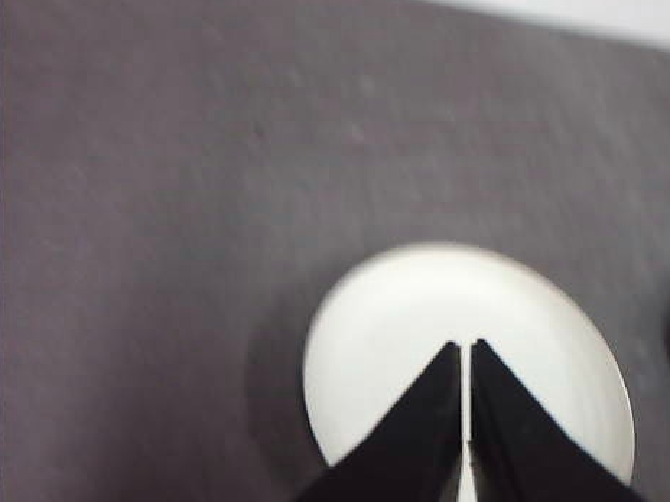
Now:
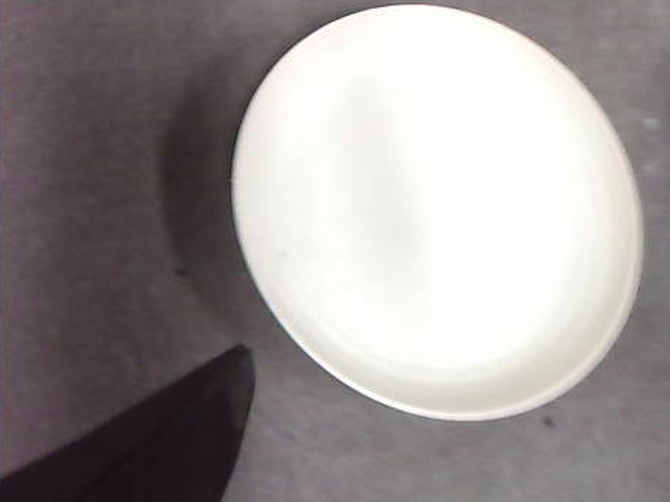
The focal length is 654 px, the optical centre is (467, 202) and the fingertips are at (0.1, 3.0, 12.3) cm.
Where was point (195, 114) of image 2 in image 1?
[268, 337]
